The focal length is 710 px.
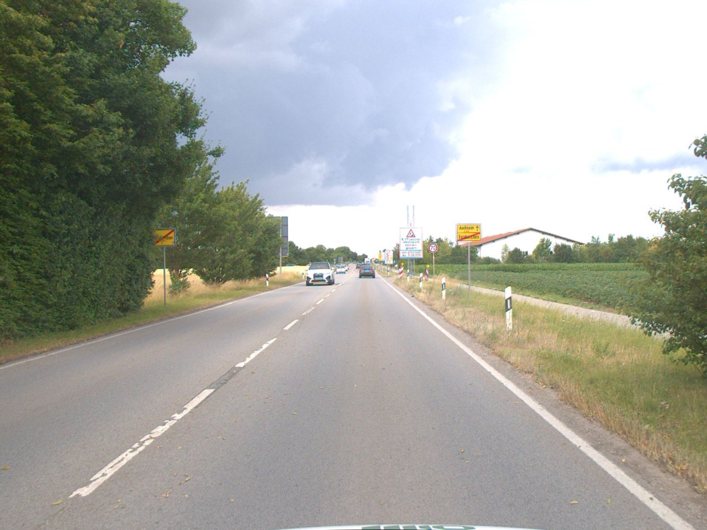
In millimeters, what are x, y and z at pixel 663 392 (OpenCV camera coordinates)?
(3336, 1314, 7567)

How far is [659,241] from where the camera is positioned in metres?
8.46

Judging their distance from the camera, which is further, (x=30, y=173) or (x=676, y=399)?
(x=30, y=173)

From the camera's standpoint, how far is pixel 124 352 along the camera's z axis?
43.6ft

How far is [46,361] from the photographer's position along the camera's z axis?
1230cm

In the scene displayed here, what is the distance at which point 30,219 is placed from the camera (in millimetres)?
14891

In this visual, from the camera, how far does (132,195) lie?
68.9ft

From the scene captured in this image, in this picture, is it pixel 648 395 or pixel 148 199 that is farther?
pixel 148 199

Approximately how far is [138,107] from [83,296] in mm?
5204

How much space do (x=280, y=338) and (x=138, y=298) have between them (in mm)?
10913

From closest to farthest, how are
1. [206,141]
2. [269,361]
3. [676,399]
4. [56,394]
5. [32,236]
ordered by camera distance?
[676,399], [56,394], [269,361], [32,236], [206,141]

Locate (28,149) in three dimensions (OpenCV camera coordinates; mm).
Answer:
(-6224, -2102, 13917)

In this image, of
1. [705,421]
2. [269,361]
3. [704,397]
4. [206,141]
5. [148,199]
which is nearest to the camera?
[705,421]

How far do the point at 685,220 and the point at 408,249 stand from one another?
53112 mm

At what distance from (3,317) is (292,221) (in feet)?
167

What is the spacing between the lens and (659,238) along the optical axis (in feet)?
27.7

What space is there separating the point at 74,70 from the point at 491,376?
9924 millimetres

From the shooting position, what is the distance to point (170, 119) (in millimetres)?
17595

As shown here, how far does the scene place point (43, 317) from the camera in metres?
16.3

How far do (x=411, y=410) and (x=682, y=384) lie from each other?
13.3ft

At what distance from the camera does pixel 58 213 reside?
1640 centimetres

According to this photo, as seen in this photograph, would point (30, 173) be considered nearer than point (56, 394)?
No

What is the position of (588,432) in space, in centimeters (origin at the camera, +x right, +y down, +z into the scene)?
(217, 148, 653)
